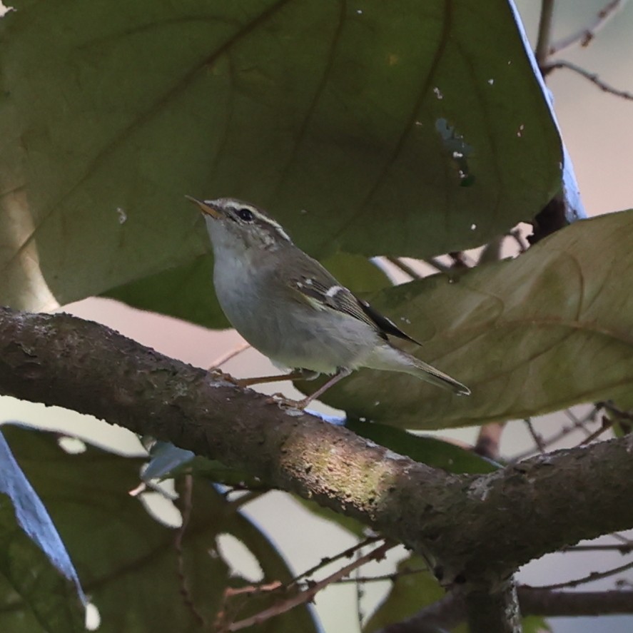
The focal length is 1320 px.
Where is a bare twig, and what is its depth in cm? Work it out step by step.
Position in the image: (308, 591)
Endpoints: (218, 632), (394, 544)
Span in pixels = sqrt((394 - 218)**2 + (632 - 544)**2) = 197 px
Actual span ~ 5.4 cm
Distance from the camera = focal length * actual span / span in pixels = 1320 * 5.4 / 197 = 36.2 cm
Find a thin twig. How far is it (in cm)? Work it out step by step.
Position in the image: (180, 549)
Endpoints: (184, 476), (204, 627)
Span in pixels = sqrt((204 - 184)**2 + (627 - 476)**2) = 152 px
Actual span ~ 4.7 cm
Distance from the camera = focal length * actual span / span in pixels = 1320 * 4.7 / 152 = 40.8 cm
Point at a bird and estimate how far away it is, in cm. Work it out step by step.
Position in the image: (297, 305)
Endpoints: (188, 198), (467, 395)
Span in pixels = sqrt((467 - 188)**2 + (395 - 198)**2) = 342 px
Actual span ~ 10.8 cm
Distance from the camera = focal length * actual span / span in pixels = 1320 * 10.8 / 342 = 41.7 cm
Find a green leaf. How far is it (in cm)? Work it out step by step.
Position in the image: (422, 448)
Endpoints: (345, 424), (495, 469)
Span in pixels = sqrt((495 - 345)**2 + (469 - 424)**2) = 157 px
Actual span ~ 4.8 cm
Distance from the camera = focal length * actual span / span in pixels = 1320 * 4.8 / 157 = 40.4 cm
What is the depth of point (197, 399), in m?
0.333
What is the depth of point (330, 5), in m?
0.395
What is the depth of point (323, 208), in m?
0.425
